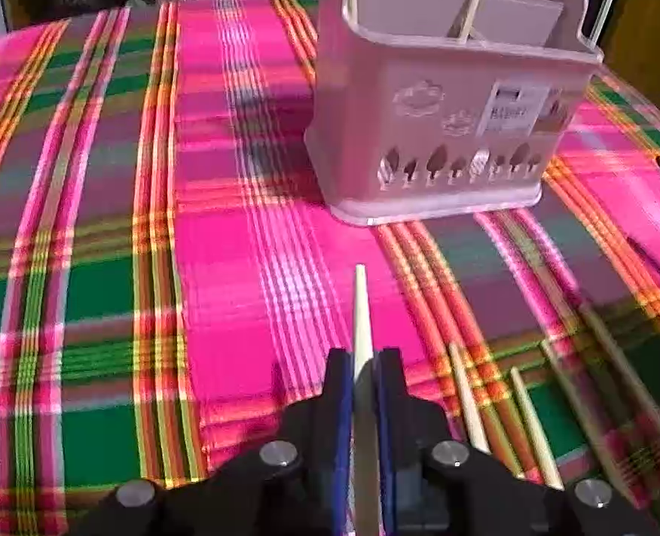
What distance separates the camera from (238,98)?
0.329 meters

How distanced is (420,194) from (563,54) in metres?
0.113

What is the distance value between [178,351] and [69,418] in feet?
0.196

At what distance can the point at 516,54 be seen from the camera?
0.189 metres

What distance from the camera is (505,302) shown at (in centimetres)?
23.0

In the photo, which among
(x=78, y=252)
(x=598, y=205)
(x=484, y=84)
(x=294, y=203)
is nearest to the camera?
(x=484, y=84)

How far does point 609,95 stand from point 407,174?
13.47 inches

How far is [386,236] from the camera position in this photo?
252 millimetres

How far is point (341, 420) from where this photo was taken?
93mm

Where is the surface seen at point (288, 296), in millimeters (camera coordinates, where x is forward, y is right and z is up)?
(222, -20, -14)

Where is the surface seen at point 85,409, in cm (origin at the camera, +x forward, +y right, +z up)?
(17.5, -10.7, -6.2)

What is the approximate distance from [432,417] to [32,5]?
1457 mm

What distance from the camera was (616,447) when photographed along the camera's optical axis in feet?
0.593

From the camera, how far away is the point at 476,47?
18.3 centimetres

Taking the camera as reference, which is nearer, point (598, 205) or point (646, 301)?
point (646, 301)

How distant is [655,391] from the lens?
0.651 ft

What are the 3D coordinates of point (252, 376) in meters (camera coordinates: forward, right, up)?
(0.194, -0.034, -0.047)

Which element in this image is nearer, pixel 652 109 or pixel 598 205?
pixel 598 205

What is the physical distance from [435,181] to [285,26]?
0.282 meters

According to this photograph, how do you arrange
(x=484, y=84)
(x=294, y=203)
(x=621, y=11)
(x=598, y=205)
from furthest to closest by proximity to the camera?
(x=621, y=11)
(x=598, y=205)
(x=294, y=203)
(x=484, y=84)

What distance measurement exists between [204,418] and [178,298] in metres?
0.062

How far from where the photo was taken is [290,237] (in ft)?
0.807
